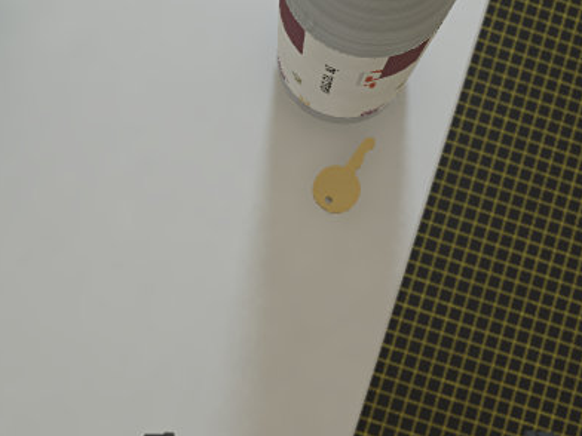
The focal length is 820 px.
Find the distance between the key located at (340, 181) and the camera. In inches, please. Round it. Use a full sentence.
Seen from the camera, the key located at (340, 181) lies at a depth of 17 inches.

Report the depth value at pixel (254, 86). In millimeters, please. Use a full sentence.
The range from the camera to pixel (254, 86) is 427 millimeters.

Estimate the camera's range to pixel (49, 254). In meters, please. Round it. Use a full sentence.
The distance from the camera to pixel (49, 254) is 0.42 meters.

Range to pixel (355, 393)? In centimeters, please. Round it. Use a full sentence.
The z-distance from the camera to pixel (355, 393) is 41 centimeters.

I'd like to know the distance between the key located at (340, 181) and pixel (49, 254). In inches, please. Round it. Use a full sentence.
Going straight from the key located at (340, 181) to pixel (49, 254) covers 6 inches.

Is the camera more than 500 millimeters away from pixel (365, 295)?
no

